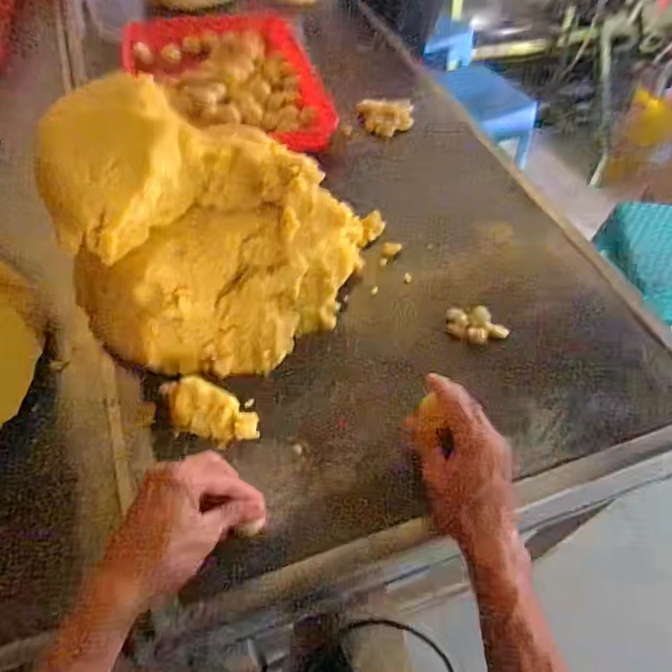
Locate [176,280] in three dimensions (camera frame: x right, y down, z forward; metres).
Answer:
(-0.153, -0.053, 0.513)

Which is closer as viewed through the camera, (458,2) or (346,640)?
(346,640)

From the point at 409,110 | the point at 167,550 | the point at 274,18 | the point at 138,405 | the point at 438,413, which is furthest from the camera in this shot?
the point at 274,18

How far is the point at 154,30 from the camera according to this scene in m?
0.945

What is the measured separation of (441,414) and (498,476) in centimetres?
7.8

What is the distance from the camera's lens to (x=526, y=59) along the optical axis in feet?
6.505

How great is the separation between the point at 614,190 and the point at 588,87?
0.397 meters

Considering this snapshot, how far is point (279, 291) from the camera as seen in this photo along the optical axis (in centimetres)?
55.9

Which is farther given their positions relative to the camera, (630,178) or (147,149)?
(630,178)

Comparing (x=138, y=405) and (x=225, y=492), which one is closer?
(x=225, y=492)

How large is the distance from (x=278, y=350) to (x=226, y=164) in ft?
0.659

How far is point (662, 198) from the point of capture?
165.8 centimetres

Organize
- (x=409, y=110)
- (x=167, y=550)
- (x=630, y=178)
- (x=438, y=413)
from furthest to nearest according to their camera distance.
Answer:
(x=630, y=178) → (x=409, y=110) → (x=438, y=413) → (x=167, y=550)

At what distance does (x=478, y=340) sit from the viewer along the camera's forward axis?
606 mm

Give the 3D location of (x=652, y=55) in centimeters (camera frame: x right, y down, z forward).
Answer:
(106.1, -94.0, 179.9)

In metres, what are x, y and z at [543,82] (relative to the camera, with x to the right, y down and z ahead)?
(0.771, -0.940, 1.993)

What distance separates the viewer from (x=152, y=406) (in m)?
0.557

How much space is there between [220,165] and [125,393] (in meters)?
0.257

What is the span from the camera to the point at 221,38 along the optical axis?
964 millimetres

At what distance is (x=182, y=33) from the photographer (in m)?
0.960

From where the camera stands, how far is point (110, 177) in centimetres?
46.2

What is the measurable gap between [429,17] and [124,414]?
3.869 ft

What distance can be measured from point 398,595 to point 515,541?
24.7 centimetres
